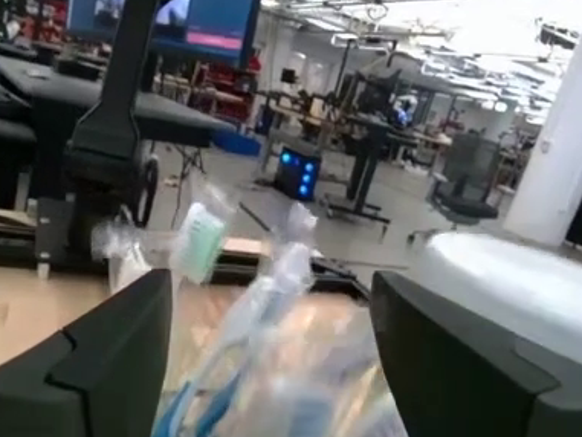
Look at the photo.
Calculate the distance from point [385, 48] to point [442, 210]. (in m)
Somewhere around 2.00 meters.

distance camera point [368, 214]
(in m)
5.05 meters or so.

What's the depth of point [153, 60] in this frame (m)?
Approximately 1.25 meters.

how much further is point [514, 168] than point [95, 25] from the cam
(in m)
Estimated 4.61 meters.

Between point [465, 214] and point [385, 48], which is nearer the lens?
The nearer one is point [465, 214].

